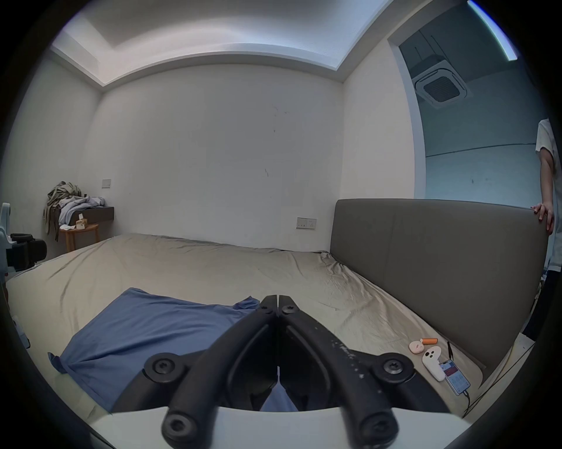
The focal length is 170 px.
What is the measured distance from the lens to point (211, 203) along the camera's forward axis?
132.7 centimetres

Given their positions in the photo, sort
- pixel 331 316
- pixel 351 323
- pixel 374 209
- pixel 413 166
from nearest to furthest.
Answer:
pixel 351 323 → pixel 331 316 → pixel 413 166 → pixel 374 209

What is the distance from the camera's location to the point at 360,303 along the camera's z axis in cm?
64.9

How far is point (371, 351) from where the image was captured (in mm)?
361

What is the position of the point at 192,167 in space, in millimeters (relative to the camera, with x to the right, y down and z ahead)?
(-774, -507, 1259)

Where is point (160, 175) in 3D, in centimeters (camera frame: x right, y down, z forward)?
(-110.9, -45.5, 121.7)

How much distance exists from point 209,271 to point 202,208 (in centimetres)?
68.6

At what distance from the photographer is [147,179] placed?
1.198 metres

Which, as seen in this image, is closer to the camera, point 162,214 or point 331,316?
point 331,316

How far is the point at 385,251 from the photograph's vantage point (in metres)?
0.761

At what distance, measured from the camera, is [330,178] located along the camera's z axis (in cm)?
144.2

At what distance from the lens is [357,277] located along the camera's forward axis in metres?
0.934

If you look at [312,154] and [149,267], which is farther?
[312,154]

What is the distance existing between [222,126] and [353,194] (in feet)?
4.163

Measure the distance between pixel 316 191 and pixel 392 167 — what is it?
72.6cm

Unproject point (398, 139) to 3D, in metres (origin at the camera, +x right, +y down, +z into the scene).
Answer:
(0.690, -0.507, 0.735)

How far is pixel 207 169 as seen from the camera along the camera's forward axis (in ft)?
4.212

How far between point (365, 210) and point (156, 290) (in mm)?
1218

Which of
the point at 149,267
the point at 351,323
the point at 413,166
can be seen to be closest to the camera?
the point at 351,323

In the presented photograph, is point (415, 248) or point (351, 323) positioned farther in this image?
point (415, 248)

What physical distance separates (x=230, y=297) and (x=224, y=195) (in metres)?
0.936

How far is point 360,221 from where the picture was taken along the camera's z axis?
3.387 feet

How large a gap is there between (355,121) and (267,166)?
35.31 inches
